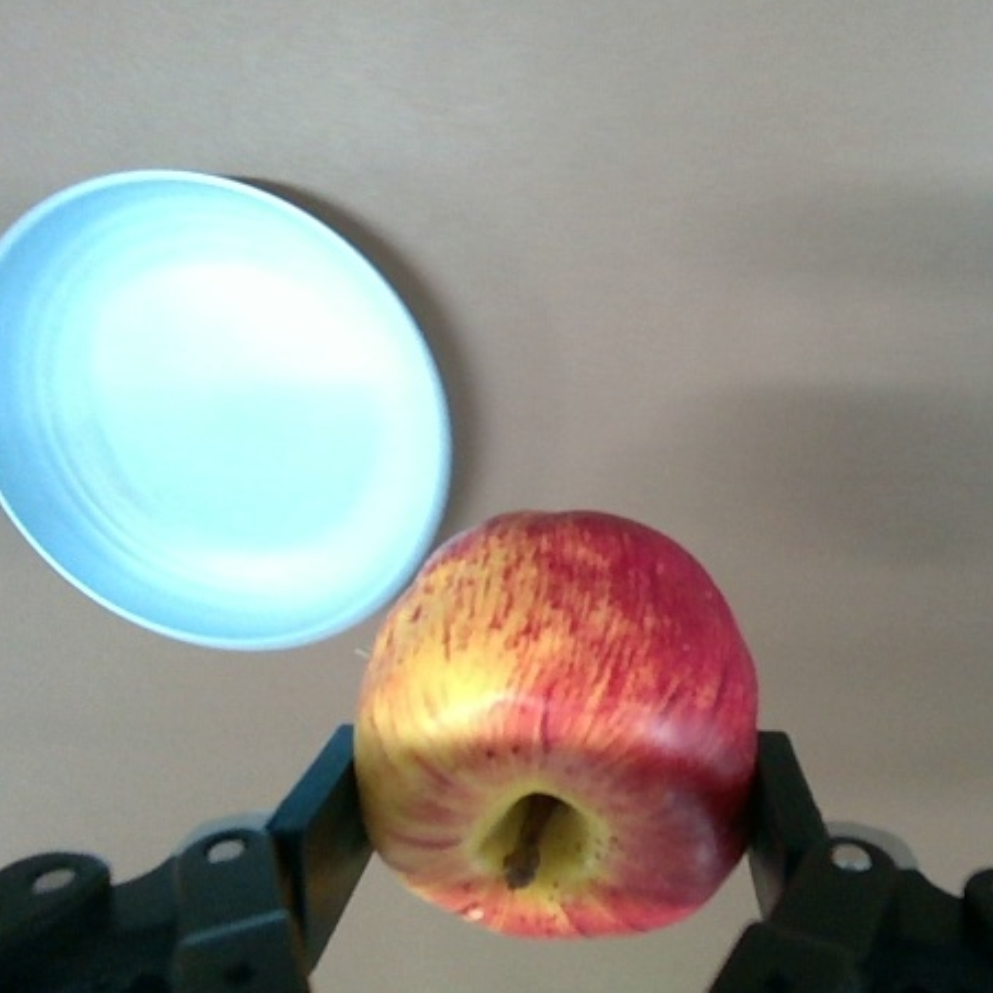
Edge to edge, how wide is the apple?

0.063 m

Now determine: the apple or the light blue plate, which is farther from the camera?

The light blue plate

